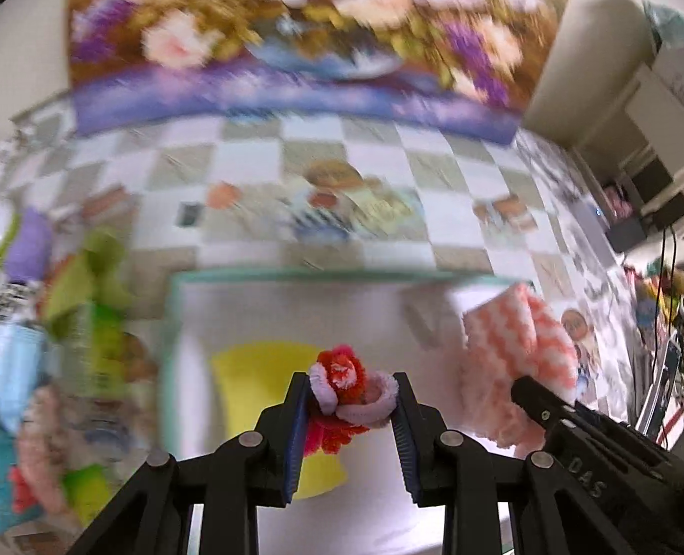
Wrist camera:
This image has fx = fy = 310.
Operator: The spot at (413, 339) — depth?
Robot: Depth: 229 millimeters.
Operator: Compute the depth of the yellow sponge near (258, 384) in camera coordinates.
Robot: Roughly 165 millimeters from the viewpoint.
Operator: Depth to the spot at (253, 195), please.
Robot: Approximately 258 millimeters.
Operator: Report the depth value at the spot at (231, 236).
Robot: Close to 238 millimeters.
Operator: Guess how far the spot at (100, 436) is from the lens.
Robot: Roughly 152 millimeters.
Operator: Give the depth of the spot at (369, 40) relative to the camera.
Robot: The depth is 257 millimeters.
Operator: What's the camera's distance to the spot at (509, 190)?
Robot: Roughly 333 millimeters from the viewpoint.
